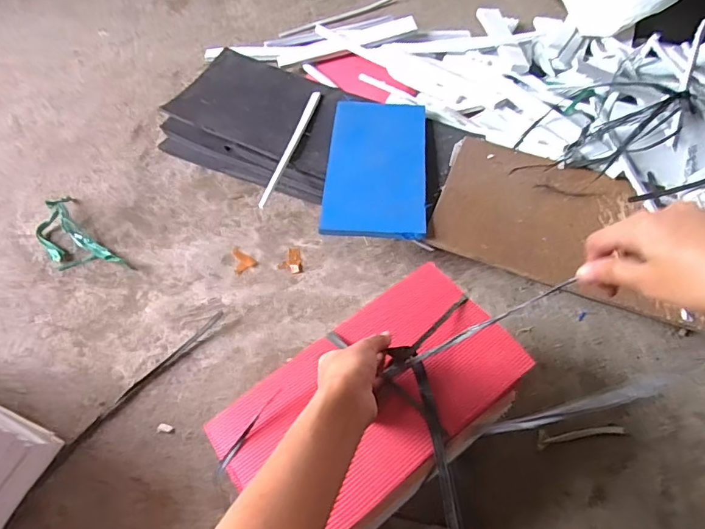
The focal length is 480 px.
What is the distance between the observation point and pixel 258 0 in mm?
1119

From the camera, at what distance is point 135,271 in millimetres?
727

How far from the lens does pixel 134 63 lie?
39.33 inches

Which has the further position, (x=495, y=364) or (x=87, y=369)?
(x=87, y=369)

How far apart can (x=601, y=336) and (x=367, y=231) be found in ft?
1.157

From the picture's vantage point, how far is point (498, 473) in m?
0.562

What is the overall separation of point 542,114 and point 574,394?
1.395 ft

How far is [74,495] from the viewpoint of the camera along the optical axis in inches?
21.52

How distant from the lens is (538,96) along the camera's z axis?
2.530 ft

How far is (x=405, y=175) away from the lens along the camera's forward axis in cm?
71.6

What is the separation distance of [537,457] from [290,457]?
40.9 centimetres

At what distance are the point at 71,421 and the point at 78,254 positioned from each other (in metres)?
0.263

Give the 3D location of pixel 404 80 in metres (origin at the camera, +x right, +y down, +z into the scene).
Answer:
(0.096, -0.342, 0.882)

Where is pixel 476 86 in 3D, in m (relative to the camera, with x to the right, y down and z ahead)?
(0.213, -0.307, 0.818)

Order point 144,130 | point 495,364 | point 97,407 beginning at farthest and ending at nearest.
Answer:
1. point 144,130
2. point 97,407
3. point 495,364

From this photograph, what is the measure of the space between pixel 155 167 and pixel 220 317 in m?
0.337

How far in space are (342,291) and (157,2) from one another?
2.978 feet

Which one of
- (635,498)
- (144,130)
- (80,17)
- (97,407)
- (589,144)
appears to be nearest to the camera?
(635,498)

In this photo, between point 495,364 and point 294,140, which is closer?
point 495,364

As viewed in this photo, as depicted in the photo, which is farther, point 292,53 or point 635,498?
point 292,53

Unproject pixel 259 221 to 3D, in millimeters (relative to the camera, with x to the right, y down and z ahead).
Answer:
(-151, -70, 770)

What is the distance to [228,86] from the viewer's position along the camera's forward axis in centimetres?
83.8

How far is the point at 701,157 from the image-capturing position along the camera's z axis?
26.71 inches
